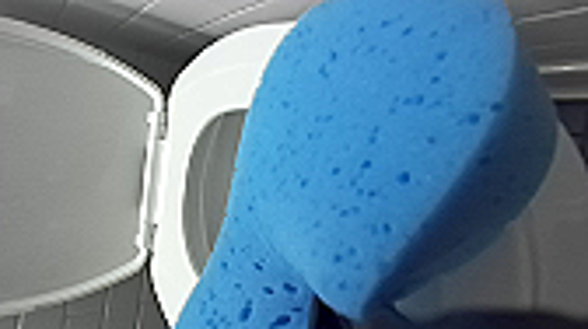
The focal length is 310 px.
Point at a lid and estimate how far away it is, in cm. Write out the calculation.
Location: (78, 103)
Edges: (80, 47), (80, 292)
Size in the image = 292 - 47 = 245 px
Actual size ≈ 33.8 cm
Depth = focal length · actual size / size in the image = 310 · 33.8 / 245 = 42.8 cm
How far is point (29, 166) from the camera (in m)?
0.398
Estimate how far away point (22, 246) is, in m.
0.396
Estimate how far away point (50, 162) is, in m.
0.409
